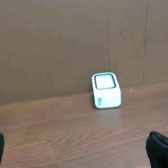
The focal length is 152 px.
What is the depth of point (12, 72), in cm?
63.7
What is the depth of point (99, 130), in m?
0.433
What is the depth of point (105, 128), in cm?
44.0
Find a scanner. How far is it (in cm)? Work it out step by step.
Position in the image: (107, 90)
Edges: (93, 92), (120, 89)
Span in the image = sqrt((120 - 93)^2 + (92 - 89)^2) = 27 px
Actual span: about 9.1 cm
Depth = focal length * actual span / span in the image = 152 * 9.1 / 27 = 51.2 cm
